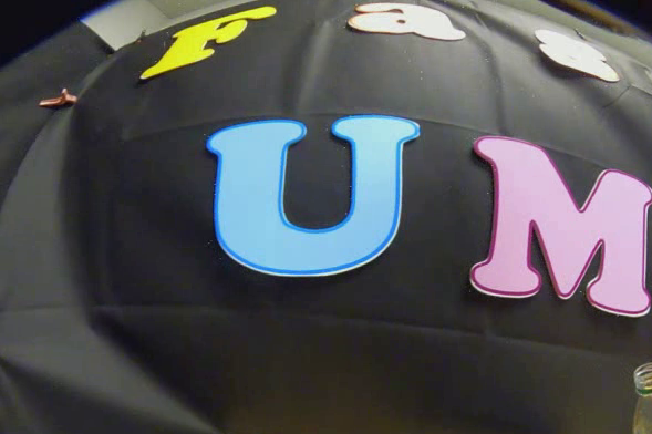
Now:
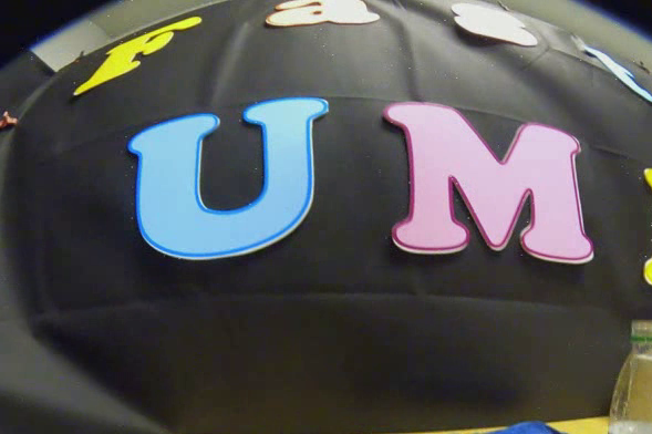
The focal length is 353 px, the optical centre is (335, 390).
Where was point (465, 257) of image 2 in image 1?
[534, 303]
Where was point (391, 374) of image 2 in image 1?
[447, 404]
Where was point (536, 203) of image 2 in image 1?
[606, 254]
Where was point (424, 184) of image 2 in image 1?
[506, 225]
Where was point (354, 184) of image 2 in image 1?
[440, 217]
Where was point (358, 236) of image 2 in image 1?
[437, 270]
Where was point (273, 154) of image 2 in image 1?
[362, 175]
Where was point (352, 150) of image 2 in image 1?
[439, 180]
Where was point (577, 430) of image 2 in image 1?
out of view
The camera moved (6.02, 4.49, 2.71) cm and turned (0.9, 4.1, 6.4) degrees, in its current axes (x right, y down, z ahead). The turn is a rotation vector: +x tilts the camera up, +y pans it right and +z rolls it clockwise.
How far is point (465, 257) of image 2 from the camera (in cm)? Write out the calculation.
Same point in image 1: (534, 303)
Lens distortion: too large to triangulate
Depth by eye ≈ 46.3 cm
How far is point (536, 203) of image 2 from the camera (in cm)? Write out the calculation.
Same point in image 1: (606, 254)
Lens distortion: too large to triangulate
Depth by eye ≈ 41.4 cm
